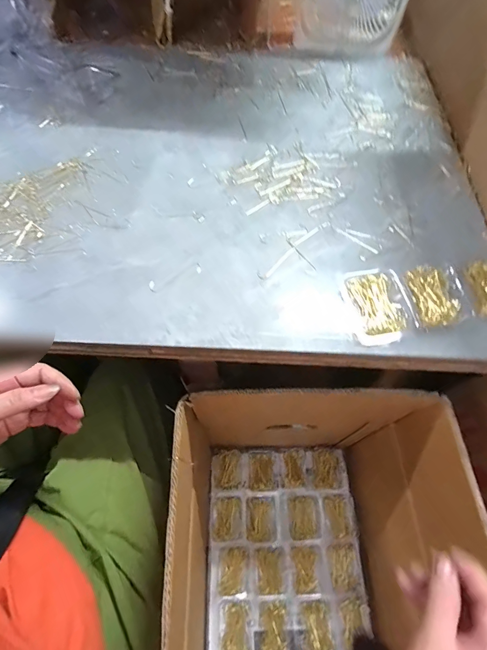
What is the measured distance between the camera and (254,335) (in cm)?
36.5

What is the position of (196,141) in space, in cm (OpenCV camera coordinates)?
(-7.2, -28.2, 52.4)

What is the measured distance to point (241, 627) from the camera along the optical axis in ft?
1.973

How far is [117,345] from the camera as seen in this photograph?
358 mm

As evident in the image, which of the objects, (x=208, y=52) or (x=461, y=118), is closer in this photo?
(x=461, y=118)

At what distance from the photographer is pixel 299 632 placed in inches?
23.56

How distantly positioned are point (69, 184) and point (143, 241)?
0.505 feet

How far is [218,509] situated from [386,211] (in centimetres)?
62.0

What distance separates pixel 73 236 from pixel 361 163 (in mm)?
415

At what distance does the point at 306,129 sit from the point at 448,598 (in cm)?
59.2

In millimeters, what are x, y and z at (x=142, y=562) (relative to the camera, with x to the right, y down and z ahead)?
(-123, 288, 413)

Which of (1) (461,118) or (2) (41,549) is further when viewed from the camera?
(1) (461,118)

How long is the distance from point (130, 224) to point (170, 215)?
5.2 centimetres

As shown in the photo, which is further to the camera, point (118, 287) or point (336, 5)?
point (336, 5)

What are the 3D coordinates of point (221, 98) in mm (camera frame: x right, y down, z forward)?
(-37, -384, 576)

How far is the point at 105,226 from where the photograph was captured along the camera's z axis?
1.408 ft

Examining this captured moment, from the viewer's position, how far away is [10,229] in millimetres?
426

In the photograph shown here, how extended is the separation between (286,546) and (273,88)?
83.3cm

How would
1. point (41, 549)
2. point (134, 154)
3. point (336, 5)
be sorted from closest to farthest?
1. point (41, 549)
2. point (134, 154)
3. point (336, 5)

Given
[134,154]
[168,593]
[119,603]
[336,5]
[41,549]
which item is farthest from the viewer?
[336,5]

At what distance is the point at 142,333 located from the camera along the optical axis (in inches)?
14.08

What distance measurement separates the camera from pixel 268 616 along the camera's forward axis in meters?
0.609

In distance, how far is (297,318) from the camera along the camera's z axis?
0.374m
